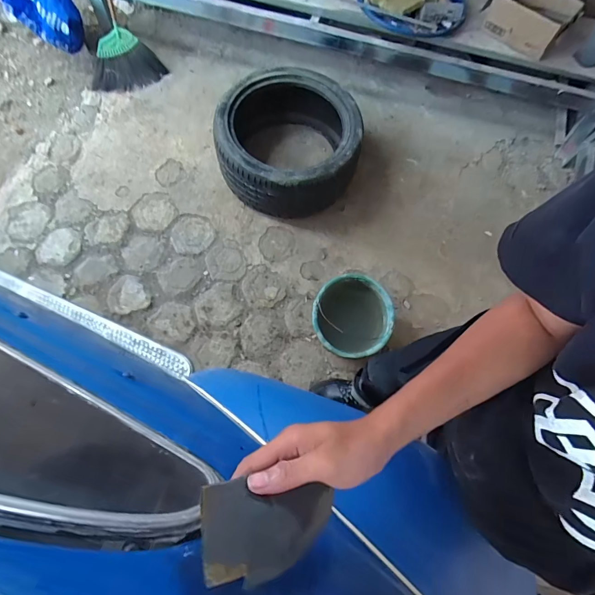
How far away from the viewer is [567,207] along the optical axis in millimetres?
258

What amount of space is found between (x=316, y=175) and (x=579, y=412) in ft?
3.96

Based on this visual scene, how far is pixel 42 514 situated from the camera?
253 mm

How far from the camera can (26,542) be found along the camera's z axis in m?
0.23

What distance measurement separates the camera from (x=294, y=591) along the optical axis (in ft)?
1.07

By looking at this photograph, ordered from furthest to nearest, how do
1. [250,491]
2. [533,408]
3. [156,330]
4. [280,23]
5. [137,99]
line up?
1. [137,99]
2. [280,23]
3. [156,330]
4. [533,408]
5. [250,491]

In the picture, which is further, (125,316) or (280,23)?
(280,23)

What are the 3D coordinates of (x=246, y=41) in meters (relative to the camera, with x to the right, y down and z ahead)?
(-0.252, -1.267, 1.738)

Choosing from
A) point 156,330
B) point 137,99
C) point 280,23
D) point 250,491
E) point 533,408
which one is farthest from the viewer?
point 137,99

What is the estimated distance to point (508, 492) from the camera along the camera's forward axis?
442mm

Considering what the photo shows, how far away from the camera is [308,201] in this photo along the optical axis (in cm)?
146.1

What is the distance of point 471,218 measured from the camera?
1.61 metres

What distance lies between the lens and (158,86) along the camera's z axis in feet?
5.47

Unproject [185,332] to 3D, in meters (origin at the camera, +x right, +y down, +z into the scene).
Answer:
(-0.436, 0.137, 1.369)

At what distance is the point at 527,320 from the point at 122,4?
2341 millimetres

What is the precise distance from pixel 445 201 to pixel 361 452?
154.3cm

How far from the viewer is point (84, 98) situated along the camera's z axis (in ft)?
5.49

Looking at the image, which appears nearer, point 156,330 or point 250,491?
point 250,491

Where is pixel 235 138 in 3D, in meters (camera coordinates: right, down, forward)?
(-0.240, -0.615, 1.362)

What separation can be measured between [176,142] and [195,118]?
20.0cm

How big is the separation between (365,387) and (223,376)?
0.46 meters

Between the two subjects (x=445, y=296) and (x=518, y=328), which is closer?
(x=518, y=328)

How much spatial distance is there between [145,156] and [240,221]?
20.45 inches
